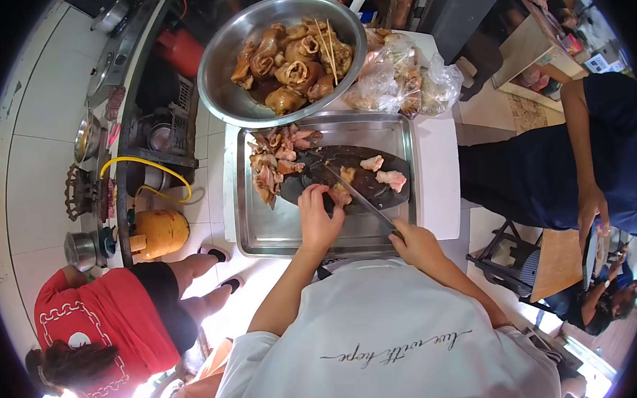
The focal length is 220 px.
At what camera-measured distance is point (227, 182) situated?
0.535 meters

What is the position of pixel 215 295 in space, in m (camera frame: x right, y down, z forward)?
(-0.571, 0.525, 1.030)

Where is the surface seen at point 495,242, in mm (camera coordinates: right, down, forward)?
(1135, 270, 1051)

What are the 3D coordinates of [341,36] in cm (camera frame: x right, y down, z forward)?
(5.8, -42.3, 45.7)

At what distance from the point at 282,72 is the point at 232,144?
0.737 feet

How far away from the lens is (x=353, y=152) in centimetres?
48.9

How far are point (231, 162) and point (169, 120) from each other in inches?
43.79

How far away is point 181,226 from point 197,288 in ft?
1.466

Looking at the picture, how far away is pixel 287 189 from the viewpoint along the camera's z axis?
1.645 feet

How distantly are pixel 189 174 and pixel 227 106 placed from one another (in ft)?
3.554

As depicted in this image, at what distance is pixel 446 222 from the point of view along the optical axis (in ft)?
1.548

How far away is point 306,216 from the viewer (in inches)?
16.87

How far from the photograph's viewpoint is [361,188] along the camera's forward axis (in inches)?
19.12

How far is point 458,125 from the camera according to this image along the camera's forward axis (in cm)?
122.4

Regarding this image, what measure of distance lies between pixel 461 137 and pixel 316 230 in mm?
1288

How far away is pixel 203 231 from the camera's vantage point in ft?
4.462

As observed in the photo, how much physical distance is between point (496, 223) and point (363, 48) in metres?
1.517

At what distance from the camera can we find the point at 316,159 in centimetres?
49.6
